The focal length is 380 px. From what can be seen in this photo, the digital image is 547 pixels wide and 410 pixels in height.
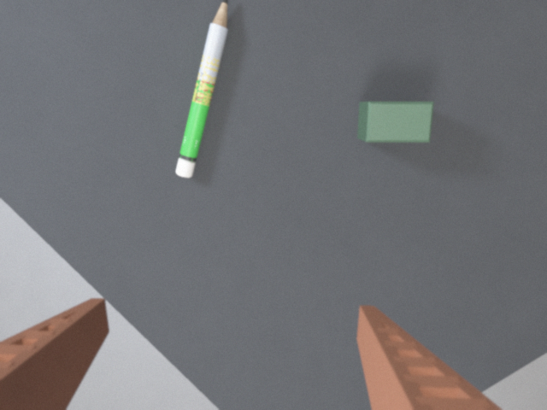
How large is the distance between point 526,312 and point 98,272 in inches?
12.74

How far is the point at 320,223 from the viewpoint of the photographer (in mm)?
272

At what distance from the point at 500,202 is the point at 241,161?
0.599 ft

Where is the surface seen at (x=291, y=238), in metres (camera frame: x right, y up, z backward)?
(0.013, -0.025, -0.275)

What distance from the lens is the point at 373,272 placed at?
28.0 centimetres

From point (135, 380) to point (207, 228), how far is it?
1.260 m

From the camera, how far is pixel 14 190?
10.77 inches

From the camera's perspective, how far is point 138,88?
0.252m

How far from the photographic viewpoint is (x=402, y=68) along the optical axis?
244 mm

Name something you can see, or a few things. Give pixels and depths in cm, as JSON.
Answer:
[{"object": "block", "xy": [395, 121], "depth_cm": 22.1}, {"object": "marker", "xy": [203, 92], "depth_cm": 24.1}]

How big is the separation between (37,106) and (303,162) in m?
0.186

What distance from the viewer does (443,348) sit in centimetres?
29.4

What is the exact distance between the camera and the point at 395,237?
27.2cm

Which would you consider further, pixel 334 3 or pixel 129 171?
pixel 129 171

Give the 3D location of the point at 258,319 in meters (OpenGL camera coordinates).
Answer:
(-0.012, -0.088, -0.293)

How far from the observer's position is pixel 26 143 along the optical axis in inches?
10.41

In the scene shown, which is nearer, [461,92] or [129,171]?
[461,92]

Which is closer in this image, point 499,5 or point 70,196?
point 499,5
